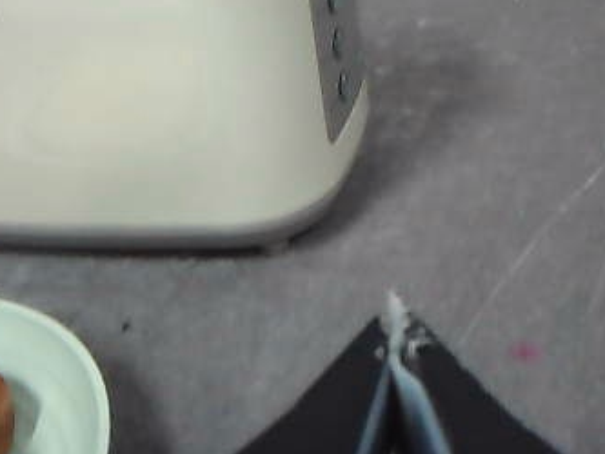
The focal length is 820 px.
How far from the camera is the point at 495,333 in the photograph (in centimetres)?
31.3

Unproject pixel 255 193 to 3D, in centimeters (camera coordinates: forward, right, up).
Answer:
(34.4, -1.9, 1.4)

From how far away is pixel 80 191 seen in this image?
357 mm

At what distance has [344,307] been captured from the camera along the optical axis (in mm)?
335

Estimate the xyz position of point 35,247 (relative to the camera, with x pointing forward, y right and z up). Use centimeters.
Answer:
(39.8, -12.2, -0.9)

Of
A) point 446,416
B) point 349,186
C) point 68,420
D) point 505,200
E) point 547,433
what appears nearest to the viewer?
point 446,416

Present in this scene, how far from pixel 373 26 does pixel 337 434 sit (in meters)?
0.523

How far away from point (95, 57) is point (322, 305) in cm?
13.1

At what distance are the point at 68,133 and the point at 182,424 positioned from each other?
125 mm

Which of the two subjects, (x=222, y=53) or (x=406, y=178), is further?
(x=406, y=178)

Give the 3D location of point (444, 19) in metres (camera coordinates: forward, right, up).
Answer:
(0.581, 0.102, 0.151)

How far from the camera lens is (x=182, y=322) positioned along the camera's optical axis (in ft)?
1.123

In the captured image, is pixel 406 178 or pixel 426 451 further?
pixel 406 178

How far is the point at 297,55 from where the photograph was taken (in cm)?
32.1

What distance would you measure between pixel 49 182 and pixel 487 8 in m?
0.364

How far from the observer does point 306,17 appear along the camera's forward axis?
0.318 m

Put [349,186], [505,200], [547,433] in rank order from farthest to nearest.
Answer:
[349,186], [505,200], [547,433]

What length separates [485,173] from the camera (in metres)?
0.405

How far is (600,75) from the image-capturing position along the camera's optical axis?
0.479 metres

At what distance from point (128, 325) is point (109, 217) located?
0.049 m

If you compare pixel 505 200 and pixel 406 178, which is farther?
pixel 406 178

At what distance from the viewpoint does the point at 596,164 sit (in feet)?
1.309

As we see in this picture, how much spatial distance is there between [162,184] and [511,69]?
25.6cm
